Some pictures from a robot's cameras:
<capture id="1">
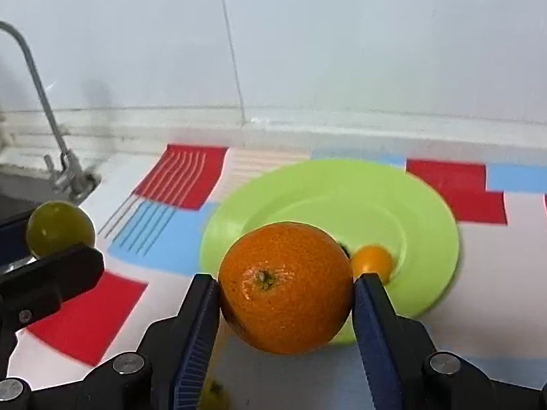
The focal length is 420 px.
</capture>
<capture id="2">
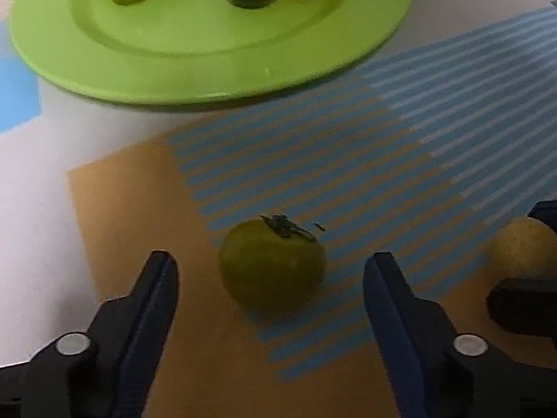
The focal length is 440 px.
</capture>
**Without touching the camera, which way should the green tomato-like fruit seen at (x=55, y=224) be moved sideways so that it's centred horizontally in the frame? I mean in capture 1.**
right

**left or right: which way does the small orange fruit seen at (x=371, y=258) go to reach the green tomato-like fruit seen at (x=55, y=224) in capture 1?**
left

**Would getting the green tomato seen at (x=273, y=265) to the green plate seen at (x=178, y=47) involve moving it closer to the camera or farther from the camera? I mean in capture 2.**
farther

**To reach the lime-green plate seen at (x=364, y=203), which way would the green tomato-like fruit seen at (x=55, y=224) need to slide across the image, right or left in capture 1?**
right

